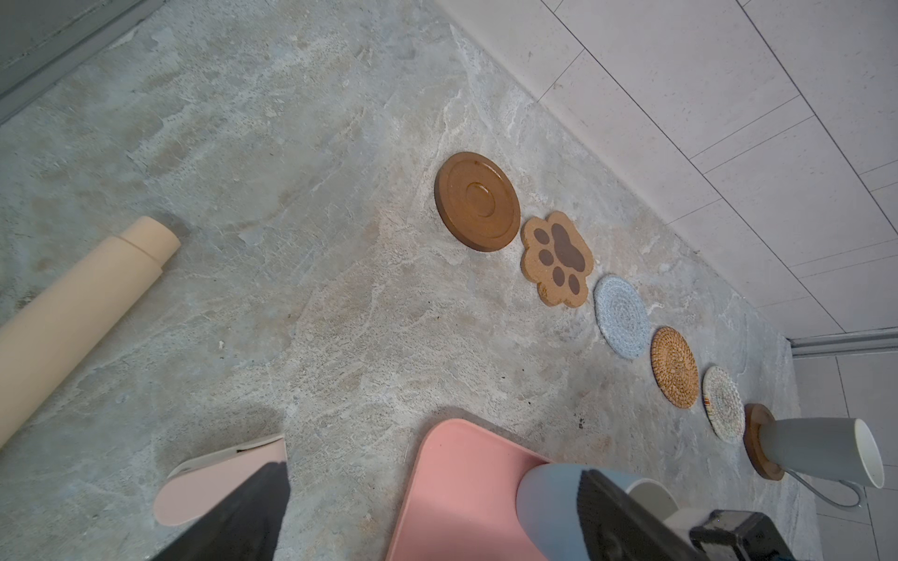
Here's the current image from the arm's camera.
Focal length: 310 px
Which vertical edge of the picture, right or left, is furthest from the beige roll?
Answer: right
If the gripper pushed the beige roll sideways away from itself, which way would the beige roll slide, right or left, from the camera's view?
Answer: left
